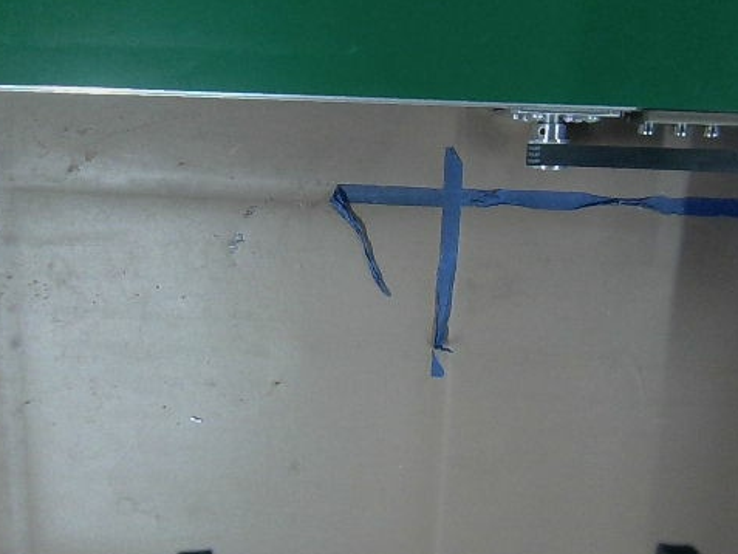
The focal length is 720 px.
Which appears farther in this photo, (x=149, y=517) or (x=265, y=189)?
(x=149, y=517)

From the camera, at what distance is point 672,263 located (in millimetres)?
395

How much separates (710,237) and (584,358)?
9.5 cm

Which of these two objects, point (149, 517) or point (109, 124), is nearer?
point (109, 124)

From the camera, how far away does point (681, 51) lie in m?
0.31

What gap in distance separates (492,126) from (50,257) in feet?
0.84

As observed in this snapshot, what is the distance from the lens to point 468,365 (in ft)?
1.34

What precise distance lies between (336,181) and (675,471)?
258mm

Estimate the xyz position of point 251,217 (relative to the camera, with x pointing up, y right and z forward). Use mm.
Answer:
(33, -65, 400)

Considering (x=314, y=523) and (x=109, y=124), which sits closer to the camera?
(x=109, y=124)

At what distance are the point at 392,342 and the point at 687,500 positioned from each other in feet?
0.65

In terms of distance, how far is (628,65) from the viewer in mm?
310

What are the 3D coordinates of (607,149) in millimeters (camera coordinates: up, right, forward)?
(59, 111, 336)

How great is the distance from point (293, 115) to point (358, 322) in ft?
0.39

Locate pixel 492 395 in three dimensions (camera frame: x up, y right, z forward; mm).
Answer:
(-68, 71, 412)

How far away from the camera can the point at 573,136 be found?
341 mm

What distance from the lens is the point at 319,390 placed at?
0.41m

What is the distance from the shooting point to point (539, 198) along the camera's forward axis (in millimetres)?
392

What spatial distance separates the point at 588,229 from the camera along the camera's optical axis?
39.4 cm

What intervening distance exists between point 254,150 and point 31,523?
26.6cm

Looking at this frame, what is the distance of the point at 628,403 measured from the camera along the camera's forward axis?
409 mm
